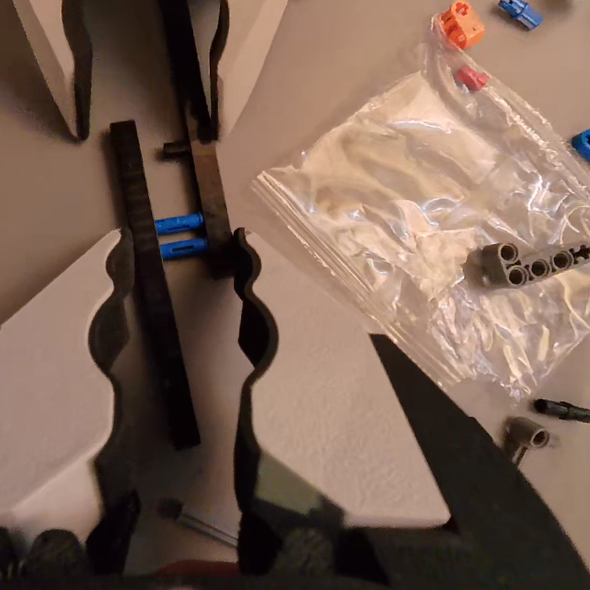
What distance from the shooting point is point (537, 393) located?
18.2 cm

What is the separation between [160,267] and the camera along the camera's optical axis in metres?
0.145

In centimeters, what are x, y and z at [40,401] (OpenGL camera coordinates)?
(-4.2, -1.7, -7.1)

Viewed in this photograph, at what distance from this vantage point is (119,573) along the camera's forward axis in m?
0.136

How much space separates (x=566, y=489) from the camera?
182 mm

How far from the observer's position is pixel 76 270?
102mm

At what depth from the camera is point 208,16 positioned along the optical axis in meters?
0.161

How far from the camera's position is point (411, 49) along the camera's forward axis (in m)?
0.181

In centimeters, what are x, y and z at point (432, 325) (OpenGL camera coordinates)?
(4.1, -1.0, -17.3)

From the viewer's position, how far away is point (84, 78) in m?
0.127

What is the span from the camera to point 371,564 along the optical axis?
6.5 cm

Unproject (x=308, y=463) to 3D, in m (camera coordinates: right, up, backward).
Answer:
(0.001, -0.024, -0.072)
